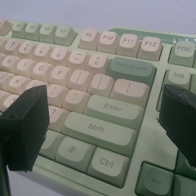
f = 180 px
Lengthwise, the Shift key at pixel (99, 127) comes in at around 4.9cm.
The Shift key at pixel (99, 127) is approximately 1.7cm in width.
